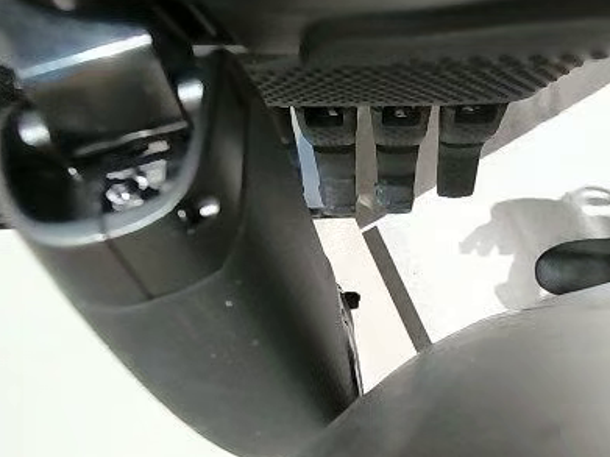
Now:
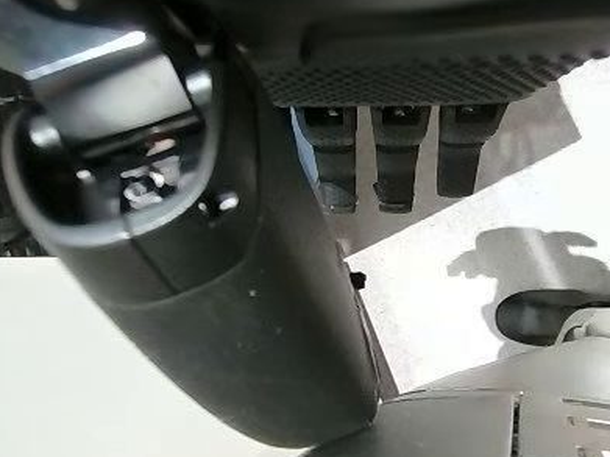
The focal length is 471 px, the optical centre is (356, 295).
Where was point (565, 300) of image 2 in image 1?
[609, 248]
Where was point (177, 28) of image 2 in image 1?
on the gripper
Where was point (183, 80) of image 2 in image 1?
on the gripper
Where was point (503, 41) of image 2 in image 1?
on the gripper
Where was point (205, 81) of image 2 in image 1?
on the gripper
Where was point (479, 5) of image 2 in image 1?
on the gripper
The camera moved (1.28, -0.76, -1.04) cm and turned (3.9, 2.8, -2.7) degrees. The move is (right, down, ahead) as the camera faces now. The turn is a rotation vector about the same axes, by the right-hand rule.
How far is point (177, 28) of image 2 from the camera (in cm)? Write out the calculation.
Same point in image 1: it moves with the camera, so can't triangulate
Estimated depth ≈ 4.5 cm
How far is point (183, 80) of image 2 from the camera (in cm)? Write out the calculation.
Same point in image 1: it moves with the camera, so can't triangulate
Estimated depth ≈ 4.6 cm
